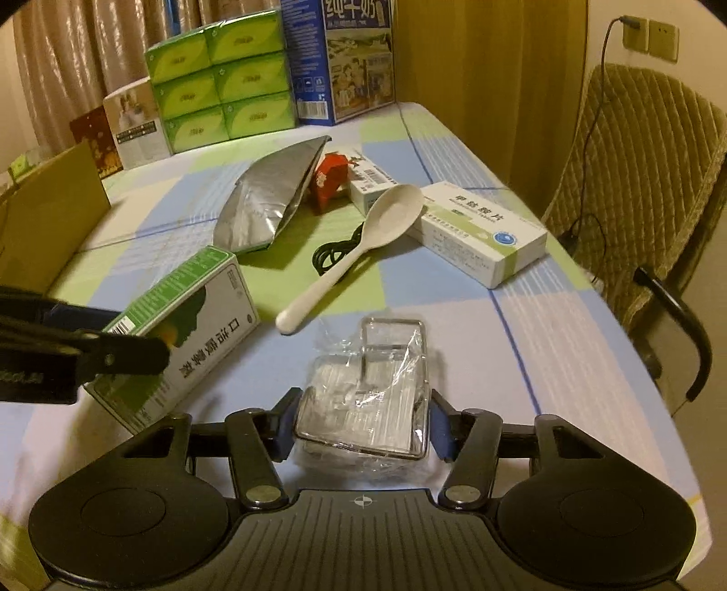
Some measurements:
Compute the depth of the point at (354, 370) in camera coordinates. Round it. approximately 14cm
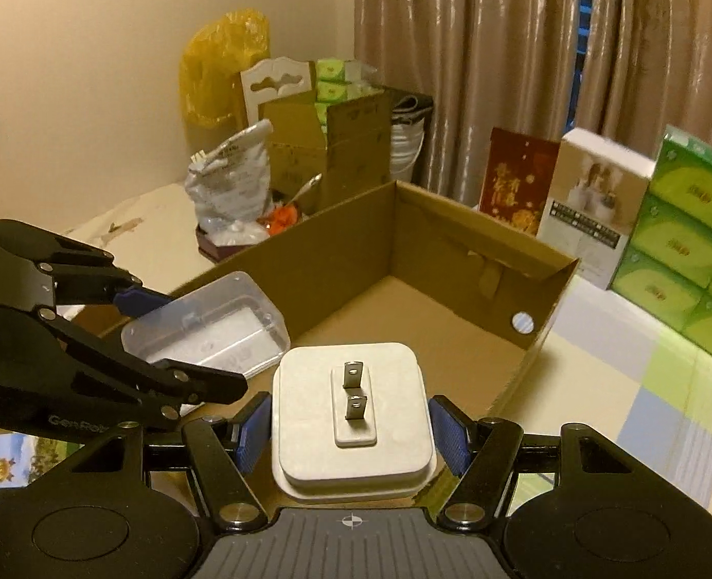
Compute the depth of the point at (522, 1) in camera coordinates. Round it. approximately 103cm
